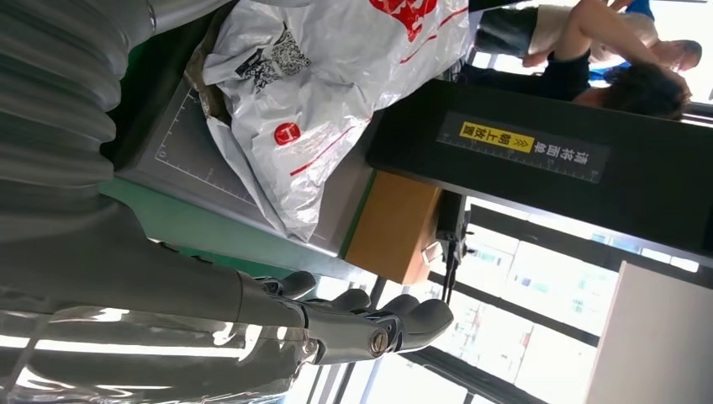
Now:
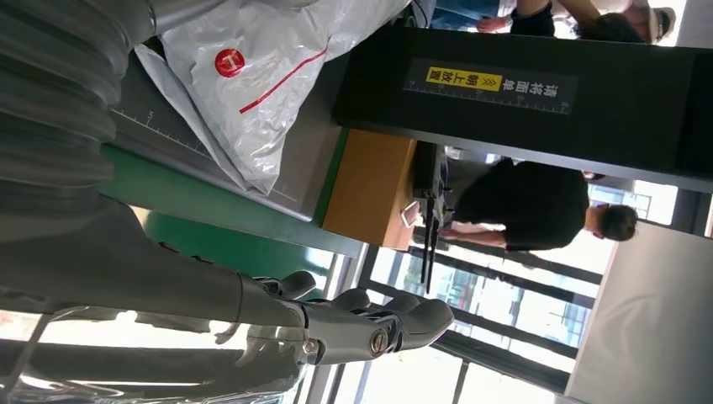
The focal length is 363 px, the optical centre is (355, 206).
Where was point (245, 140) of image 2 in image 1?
[291, 198]
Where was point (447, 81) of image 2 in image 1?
[480, 137]
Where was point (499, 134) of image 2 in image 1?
[525, 194]
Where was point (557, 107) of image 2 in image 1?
[587, 175]
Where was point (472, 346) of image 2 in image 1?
[479, 377]
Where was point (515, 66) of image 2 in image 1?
[548, 130]
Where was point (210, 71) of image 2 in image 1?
[269, 141]
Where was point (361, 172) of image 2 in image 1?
[387, 210]
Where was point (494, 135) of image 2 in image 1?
[521, 195]
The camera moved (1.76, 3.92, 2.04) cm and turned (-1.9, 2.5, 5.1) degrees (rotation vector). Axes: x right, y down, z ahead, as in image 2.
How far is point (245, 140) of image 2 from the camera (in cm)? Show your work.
Match in image 1: (291, 198)
Lens distortion: small
Corrected for the turn = (291, 198) rotated by (1.9, -2.5, -5.1) degrees = (273, 192)
Shift in y = 192 − 140 = 52 px
Pixels from centre = 192 − 206 = -14 px
Depth = (focal length × move down − pixels from centre × move ahead) / shift = (363 × 3.92 − (-14) × 2.04) / 52 = (1422.96 − (-28.56)) / 52 = 1451.52 / 52 = 27.9 cm
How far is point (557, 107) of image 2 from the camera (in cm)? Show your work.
Match in image 1: (587, 175)
Lens distortion: small
Corrected for the turn = (587, 175) rotated by (1.9, -2.5, -5.1) degrees = (562, 144)
Shift in y = 144 − 107 = 37 px
Pixels from centre = 144 − 206 = -62 px
Depth = (focal length × move down − pixels from centre × move ahead) / shift = (363 × 3.92 − (-62) × 2.04) / 37 = (1422.96 − (-126.48)) / 37 = 1549.44 / 37 = 41.9 cm
